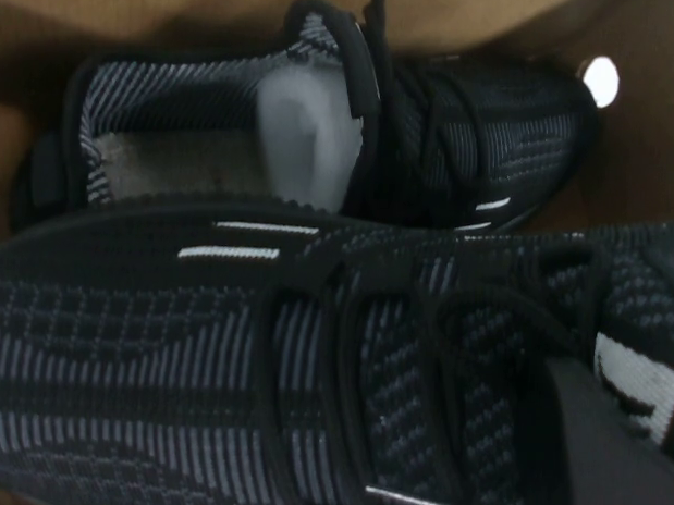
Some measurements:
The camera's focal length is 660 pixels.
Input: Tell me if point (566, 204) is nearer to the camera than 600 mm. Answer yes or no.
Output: Yes
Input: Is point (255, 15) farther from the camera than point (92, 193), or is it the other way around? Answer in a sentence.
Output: Depth comparison of point (255, 15) and point (92, 193): the farther is point (255, 15).
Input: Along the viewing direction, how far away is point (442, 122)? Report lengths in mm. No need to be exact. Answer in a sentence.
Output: Point (442, 122) is at a depth of 260 mm.
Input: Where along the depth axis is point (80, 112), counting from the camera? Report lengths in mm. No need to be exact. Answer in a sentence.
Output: Looking through the camera, point (80, 112) is about 207 mm away.
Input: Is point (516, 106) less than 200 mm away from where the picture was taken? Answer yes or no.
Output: No
